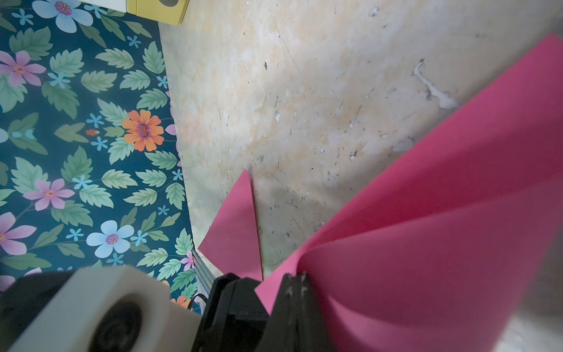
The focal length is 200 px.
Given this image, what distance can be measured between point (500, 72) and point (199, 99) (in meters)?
0.37

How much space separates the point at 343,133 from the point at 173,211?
62.8 centimetres

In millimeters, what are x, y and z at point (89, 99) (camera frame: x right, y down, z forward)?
(-483, -161, 472)

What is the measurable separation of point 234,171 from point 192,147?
0.704 feet

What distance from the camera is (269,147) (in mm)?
198

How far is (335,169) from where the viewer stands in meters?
0.14

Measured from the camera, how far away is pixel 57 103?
438 mm

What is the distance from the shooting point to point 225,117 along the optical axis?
0.27 meters

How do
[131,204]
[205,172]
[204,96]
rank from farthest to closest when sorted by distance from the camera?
[131,204]
[205,172]
[204,96]

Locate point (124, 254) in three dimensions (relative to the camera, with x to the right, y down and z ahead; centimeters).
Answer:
(-45.3, 21.1, 53.5)

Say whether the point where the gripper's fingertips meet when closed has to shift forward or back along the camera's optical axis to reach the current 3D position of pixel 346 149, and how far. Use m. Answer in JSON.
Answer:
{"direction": "forward", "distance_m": 0.034}

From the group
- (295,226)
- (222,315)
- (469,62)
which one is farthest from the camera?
(295,226)

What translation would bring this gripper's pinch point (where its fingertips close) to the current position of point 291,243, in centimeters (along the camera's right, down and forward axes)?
(0.0, 1.5, 9.8)

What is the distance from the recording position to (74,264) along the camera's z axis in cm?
47.3

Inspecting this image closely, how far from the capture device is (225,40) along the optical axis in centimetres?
24.1

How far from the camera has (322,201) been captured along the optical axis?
0.502 ft

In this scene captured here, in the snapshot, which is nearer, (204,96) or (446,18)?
(446,18)

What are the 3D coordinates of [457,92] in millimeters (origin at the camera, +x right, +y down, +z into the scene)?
(70, -31, 83)

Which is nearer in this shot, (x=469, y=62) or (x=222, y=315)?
(x=469, y=62)

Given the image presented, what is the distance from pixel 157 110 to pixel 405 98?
0.65 m

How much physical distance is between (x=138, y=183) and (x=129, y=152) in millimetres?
81

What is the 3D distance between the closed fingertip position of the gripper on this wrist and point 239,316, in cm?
3.6

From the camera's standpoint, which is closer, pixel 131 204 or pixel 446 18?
pixel 446 18

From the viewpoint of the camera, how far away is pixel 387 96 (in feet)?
0.34

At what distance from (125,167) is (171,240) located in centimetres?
23.5

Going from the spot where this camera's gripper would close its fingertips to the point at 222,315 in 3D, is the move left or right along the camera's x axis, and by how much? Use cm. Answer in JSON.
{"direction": "left", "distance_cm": 4.0}

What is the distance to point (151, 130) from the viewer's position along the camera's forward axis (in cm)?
55.2
